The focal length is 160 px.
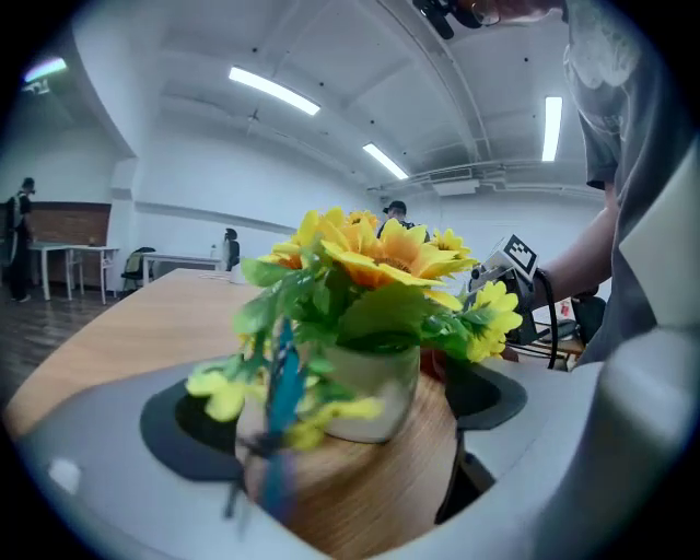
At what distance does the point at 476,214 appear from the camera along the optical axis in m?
3.07

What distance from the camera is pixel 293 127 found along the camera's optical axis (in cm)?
225.4

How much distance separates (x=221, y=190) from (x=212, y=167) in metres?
0.43

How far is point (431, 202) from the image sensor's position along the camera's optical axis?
3791mm

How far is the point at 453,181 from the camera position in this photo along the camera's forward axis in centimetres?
274.9

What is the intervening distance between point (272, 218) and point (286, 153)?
4.326 ft

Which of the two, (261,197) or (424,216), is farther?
(424,216)

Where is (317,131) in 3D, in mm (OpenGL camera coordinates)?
(-585, 2674, -2432)

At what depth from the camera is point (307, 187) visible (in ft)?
10.27

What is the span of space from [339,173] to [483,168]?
311.7 centimetres

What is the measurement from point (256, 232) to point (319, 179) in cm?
175.0

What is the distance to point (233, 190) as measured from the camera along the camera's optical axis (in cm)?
226.6

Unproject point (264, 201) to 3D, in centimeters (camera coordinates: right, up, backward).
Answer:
(-155.3, 136.3, -265.7)

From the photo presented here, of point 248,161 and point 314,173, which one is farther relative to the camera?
point 314,173

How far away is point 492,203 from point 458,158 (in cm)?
125.1

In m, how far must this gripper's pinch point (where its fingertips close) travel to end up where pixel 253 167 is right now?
3.45

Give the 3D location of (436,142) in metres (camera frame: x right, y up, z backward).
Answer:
(1.649, 2.531, -2.384)

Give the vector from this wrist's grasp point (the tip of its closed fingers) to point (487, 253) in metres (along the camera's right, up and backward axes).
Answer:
(2.966, 0.559, -2.828)

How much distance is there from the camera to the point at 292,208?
3.04 m

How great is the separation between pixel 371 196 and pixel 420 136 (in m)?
2.15

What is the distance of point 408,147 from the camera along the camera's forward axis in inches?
106.06

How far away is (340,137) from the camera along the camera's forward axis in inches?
100.94

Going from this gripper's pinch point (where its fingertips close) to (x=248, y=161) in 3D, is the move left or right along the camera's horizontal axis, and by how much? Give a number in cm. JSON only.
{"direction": "left", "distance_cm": 177.1}
